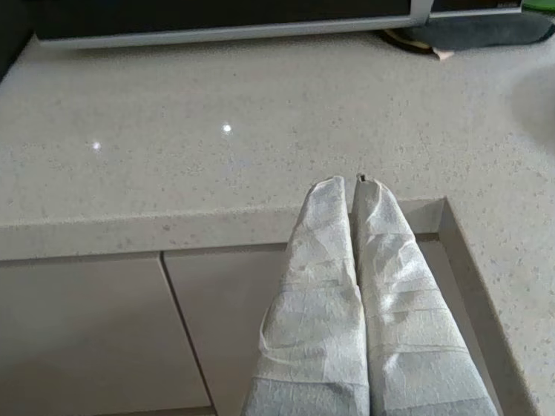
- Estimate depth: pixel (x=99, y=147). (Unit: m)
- Approx. 0.400 m.
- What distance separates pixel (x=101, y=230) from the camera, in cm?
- Approx. 33.6 cm.
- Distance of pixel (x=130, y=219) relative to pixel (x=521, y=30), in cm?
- Approx. 43.8 cm.
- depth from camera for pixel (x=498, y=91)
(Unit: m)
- Approx. 0.441 m.
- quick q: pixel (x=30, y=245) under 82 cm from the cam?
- Yes.
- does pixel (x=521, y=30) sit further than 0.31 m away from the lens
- Yes.
